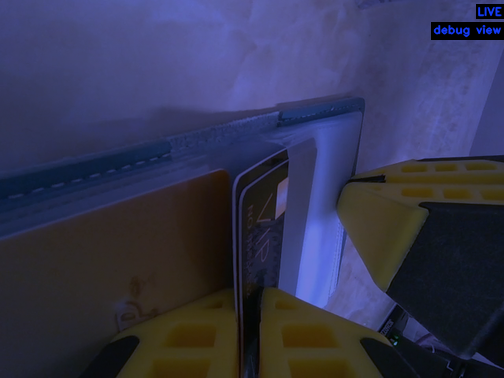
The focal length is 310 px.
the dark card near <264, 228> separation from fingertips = 3 centimeters
